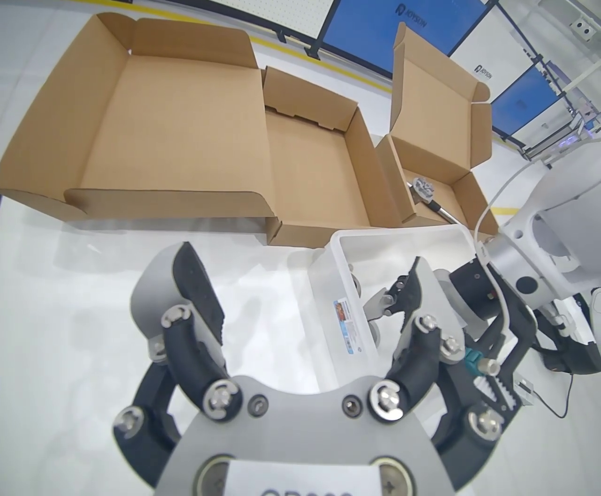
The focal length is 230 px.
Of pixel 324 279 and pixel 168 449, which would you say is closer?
pixel 168 449

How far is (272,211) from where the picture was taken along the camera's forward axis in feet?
0.91

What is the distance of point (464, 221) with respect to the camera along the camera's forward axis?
0.60m

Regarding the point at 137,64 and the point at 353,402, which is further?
the point at 137,64

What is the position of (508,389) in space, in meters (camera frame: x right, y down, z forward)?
(0.143, 0.097, 0.143)

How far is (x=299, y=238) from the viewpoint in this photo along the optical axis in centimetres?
32.1

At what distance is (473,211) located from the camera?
594 mm

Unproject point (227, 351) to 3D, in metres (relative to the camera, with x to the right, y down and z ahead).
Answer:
(-0.083, 0.116, 0.251)

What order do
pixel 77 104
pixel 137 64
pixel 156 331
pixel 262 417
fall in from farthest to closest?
pixel 137 64, pixel 77 104, pixel 156 331, pixel 262 417

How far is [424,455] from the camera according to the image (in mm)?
51

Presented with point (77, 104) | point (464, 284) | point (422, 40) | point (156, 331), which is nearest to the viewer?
point (156, 331)

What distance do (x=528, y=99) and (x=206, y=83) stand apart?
4773mm

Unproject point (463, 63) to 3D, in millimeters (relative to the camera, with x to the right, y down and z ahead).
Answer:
(1884, -2151, 2405)

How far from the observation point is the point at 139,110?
0.963ft

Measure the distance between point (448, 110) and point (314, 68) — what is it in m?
1.91

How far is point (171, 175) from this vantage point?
26.5 centimetres

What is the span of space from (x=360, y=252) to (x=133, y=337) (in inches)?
11.88

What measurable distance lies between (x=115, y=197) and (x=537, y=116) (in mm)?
5502

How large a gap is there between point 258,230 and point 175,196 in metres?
0.14

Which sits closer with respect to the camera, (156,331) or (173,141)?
(156,331)

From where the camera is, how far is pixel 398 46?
0.47 metres

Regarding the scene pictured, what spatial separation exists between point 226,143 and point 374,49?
2.77m

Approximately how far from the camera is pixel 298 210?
0.38 m
